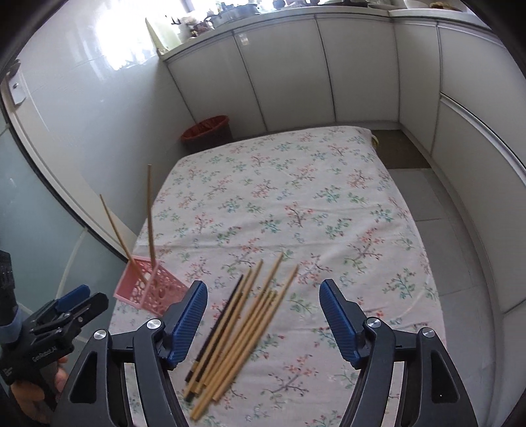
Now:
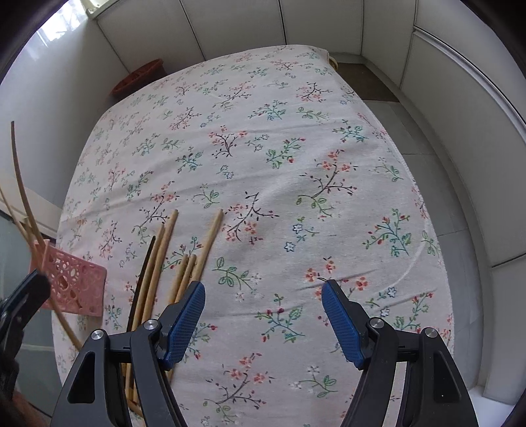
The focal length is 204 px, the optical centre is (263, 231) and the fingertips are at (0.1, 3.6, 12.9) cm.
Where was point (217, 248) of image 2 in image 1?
[292, 287]
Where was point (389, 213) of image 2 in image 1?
[401, 271]
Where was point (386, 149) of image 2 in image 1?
[406, 226]
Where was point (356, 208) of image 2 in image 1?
[380, 268]
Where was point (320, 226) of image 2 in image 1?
[357, 278]
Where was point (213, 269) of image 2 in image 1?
[288, 300]
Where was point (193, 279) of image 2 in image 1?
[272, 305]
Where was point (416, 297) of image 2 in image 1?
[415, 325]
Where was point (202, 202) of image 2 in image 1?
[281, 257]
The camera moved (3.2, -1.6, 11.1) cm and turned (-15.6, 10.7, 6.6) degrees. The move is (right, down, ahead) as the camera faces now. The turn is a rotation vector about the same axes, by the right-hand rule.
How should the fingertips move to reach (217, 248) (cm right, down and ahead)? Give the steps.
In image 1: (292, 287)
Lens distortion: small
Without the rotation = (292, 287) rotated by (15.6, -10.7, -6.6) degrees = (256, 228)
Disparity in x = 256 - 217 = 39 px
Pixels from centre = 256 - 263 = -7 px
Depth = (focal length * move right - pixels from centre * move ahead) / disparity = (204 * 3.2 - (-7) * 11.1) / 39 = (652.8 - (-77.7)) / 39 = 730.5 / 39 = 18.7 cm
Right of the camera = (x - centre x) * depth / focal length = (217 - 263) * 18.7 / 204 = -4.2 cm
Down from the camera = (y - centre y) * depth / focal length = (248 - 231) * 18.7 / 204 = 1.6 cm
Offset = (right, down, depth) - fingertips = (-4.2, 1.6, 18.7) - (0.1, 3.6, 12.9) = (-4.3, -2.0, 5.8) cm
Between the fingers? no
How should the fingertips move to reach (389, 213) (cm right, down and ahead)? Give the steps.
In image 1: (401, 271)
Lens distortion: too large to triangulate
Estimated depth ≈ 16.6 cm
Right of the camera ≈ 11.9 cm
Down from the camera ≈ -1.7 cm
Offset = (right, down, depth) - fingertips = (11.9, -1.7, 16.6) - (0.1, 3.6, 12.9) = (11.8, -5.3, 3.7) cm
Between the fingers? no
